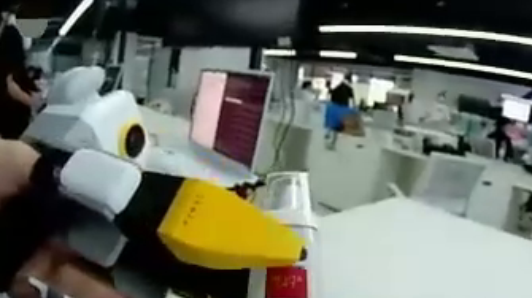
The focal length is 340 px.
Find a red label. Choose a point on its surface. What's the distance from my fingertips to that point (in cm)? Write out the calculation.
Where the fingertips would meet: pixel (315, 295), depth: about 12.8 cm
Red label: pixel (286, 281), depth: about 11.1 cm
Forward = object depth - fingertip depth = 11.1 - 12.8 = -1.7 cm
Right of the fingertips: about -1.2 cm
Down from the fingertips: about -1.3 cm
Total distance = sqrt(forward^2 + right^2 + down^2) = sqrt((-1.7)^2 + (-1.2)^2 + (-1.3)^2) = 2.5 cm
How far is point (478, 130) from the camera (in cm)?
485.4
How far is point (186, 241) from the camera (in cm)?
11.1
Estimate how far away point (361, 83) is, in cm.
580.3
